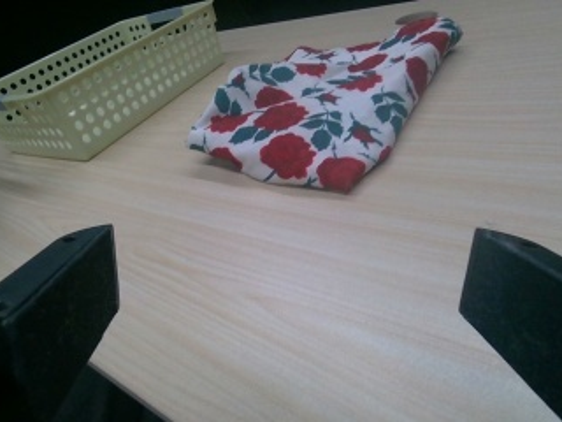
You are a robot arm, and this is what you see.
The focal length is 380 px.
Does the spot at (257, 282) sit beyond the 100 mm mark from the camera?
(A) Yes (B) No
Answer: (A)
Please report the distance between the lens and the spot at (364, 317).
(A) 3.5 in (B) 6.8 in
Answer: (B)
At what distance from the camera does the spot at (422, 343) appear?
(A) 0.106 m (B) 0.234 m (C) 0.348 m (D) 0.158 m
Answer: (D)
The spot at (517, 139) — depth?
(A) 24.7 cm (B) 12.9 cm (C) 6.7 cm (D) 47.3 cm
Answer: (A)
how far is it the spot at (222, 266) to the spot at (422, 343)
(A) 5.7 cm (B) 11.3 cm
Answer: (B)
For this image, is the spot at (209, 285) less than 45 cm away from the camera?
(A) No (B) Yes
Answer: (B)
